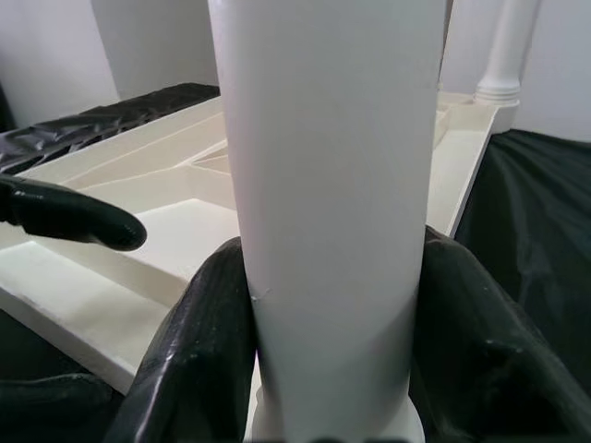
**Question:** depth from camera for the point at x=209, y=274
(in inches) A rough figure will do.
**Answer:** around 3 inches

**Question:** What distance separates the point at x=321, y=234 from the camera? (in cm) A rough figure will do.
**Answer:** around 6 centimetres

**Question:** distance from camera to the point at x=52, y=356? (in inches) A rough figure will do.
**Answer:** around 9 inches

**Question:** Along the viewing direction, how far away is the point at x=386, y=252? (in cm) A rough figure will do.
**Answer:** around 6 centimetres

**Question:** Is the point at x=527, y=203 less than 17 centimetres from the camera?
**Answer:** no

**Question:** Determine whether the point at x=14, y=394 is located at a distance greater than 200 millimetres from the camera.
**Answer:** no

